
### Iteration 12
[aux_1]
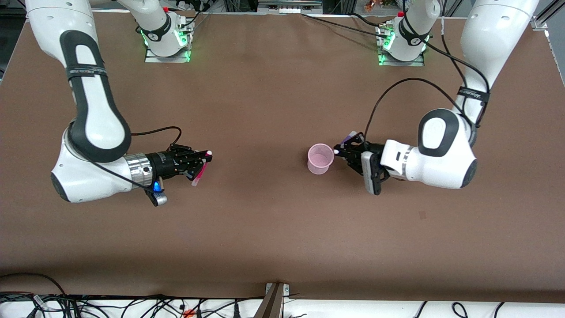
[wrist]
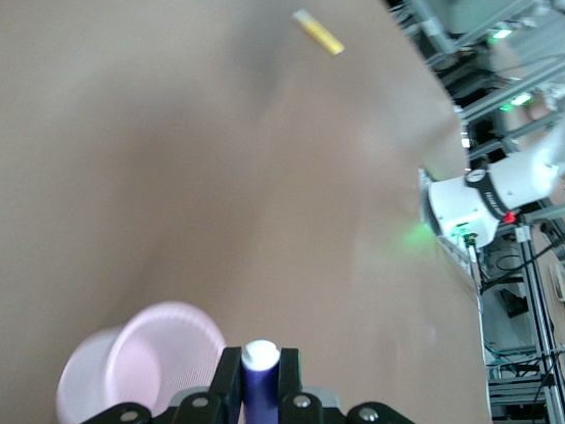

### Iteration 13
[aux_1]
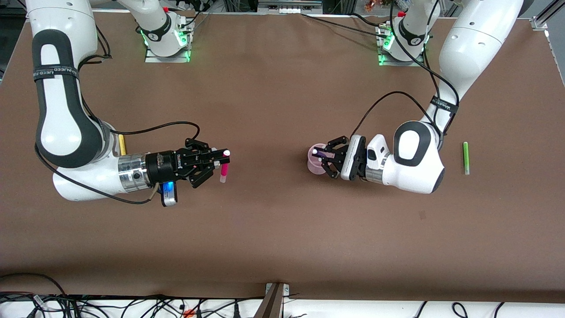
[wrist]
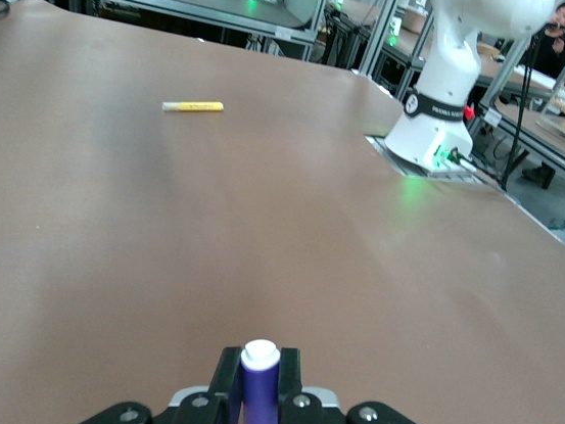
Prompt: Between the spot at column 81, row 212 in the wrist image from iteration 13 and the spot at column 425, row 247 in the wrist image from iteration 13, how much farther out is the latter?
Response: ~13.5 cm

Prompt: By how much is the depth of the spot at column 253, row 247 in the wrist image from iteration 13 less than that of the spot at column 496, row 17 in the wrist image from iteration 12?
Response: 129.4 cm

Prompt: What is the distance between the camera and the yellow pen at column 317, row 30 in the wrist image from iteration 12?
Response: ~87.0 cm

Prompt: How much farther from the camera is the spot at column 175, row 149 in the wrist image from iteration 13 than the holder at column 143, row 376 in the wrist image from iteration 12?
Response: 37.8 cm

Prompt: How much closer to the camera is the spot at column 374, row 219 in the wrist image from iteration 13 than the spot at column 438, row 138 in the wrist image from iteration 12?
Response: 56.5 cm

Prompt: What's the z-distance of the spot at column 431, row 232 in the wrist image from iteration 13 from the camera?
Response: ~68.8 cm

